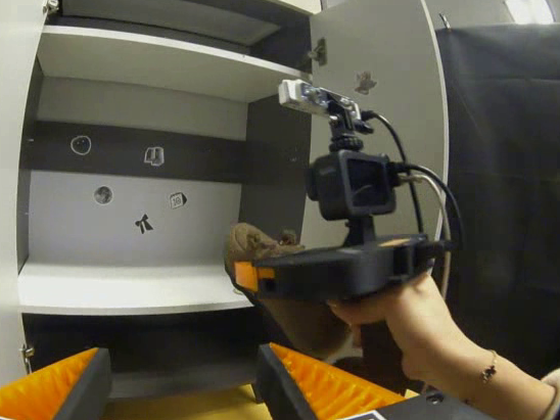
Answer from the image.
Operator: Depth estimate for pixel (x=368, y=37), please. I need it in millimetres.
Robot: 458 mm.
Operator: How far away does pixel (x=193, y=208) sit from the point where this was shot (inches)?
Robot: 29.3 in.
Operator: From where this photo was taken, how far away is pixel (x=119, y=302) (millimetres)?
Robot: 432 mm.
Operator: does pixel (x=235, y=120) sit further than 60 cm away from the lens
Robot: Yes.
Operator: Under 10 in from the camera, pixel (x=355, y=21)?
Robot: No.
